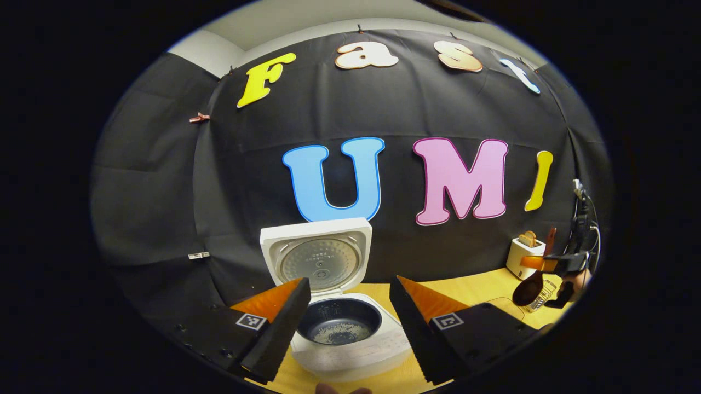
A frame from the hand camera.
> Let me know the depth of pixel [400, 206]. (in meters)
0.529 meters
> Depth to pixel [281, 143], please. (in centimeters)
54.6 centimeters
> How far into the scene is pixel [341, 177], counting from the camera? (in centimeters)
53.7 centimeters
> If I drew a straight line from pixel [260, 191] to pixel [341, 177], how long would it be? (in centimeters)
32.1 centimeters
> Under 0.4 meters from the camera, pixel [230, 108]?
no
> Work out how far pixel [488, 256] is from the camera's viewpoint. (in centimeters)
53.5 centimeters
